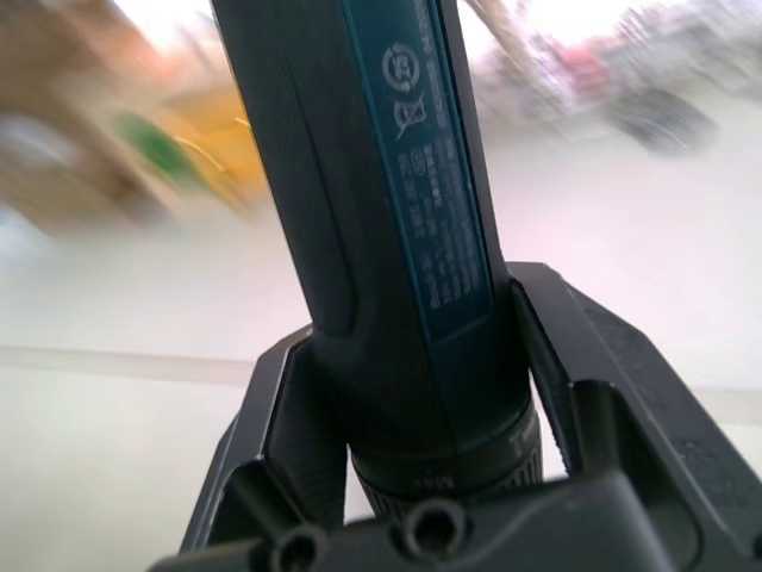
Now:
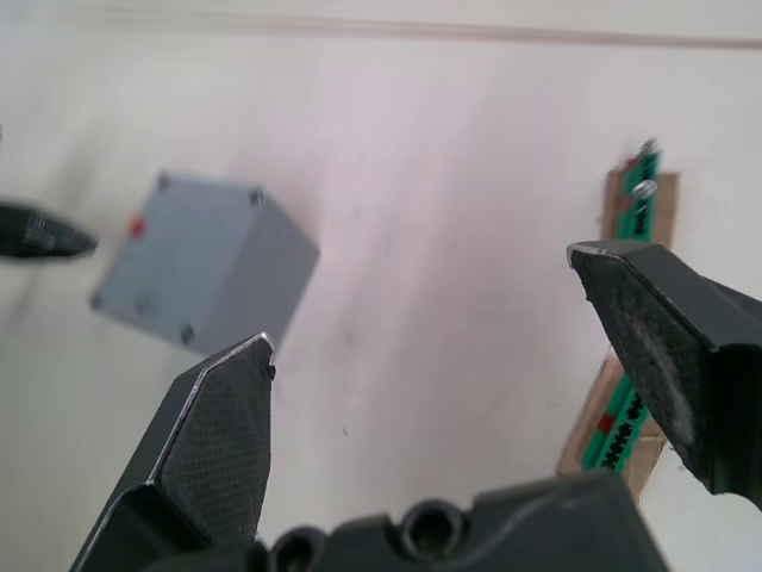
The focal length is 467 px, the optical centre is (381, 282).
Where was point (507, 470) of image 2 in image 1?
out of view
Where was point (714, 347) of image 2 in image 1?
on the gripper
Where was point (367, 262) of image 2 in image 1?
out of view
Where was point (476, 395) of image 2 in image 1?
out of view
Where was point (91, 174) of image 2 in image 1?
out of view
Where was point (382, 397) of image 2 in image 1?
out of view
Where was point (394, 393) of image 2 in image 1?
out of view
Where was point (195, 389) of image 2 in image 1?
on the gripper
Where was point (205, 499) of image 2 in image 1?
on the gripper
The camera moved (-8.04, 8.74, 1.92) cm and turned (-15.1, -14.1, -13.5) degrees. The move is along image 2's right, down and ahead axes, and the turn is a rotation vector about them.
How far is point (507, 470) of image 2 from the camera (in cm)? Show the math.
In image 1: out of view, so can't triangulate
Depth by eye ~ 17.0 cm
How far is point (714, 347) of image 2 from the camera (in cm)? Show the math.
In image 1: it moves with the camera, so can't triangulate
Depth by eye ~ 6.0 cm
